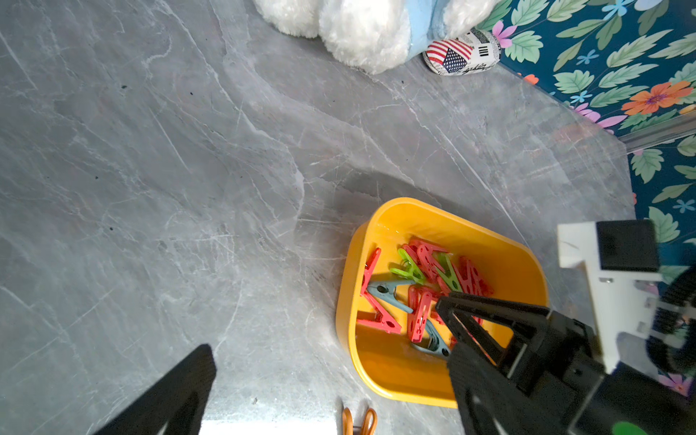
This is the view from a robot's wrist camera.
> For horizontal alignment with the stationary gripper, must the green clothespin at [411, 274] be moved to the left? (Y/N)
Y
> If the gripper's fingertips can travel only 50 centimeters, is the grey-blue clothespin at [382, 289] out of reach? (Y/N)
N
> If the gripper travels 35 centimeters the way it's pointing, do its fingertips pass the point level with the green clothespin at [411, 274]? (Y/N)
Y
